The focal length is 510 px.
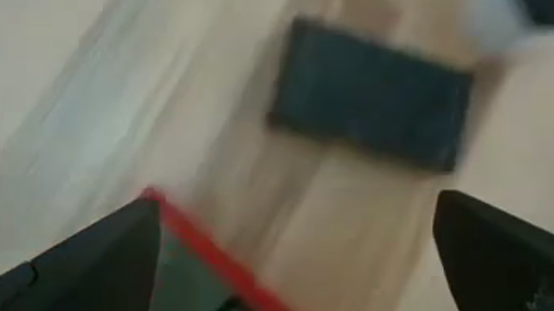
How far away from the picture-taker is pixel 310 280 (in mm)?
165

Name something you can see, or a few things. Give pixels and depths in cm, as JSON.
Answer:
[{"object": "black block", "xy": [371, 111], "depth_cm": 15.8}]

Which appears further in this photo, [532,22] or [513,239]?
[532,22]

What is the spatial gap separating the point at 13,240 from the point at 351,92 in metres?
0.111

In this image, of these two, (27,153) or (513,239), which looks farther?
(27,153)

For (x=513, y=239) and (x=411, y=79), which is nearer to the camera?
(x=513, y=239)

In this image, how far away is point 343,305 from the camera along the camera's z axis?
0.165 m

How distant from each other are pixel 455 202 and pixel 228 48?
9.5cm

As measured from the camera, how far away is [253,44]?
0.559ft

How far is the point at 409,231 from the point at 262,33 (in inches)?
3.22

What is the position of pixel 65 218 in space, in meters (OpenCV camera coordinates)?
(-0.064, 0.019, 0.154)

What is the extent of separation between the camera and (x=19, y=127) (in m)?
0.155

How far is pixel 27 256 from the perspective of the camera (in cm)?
15.1

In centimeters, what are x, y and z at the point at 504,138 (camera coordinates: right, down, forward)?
(8.0, -0.6, 18.2)

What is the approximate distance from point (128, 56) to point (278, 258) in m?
0.081

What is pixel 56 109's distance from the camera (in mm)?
157

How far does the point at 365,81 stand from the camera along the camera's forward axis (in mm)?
159

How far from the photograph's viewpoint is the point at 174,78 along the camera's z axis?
165 mm
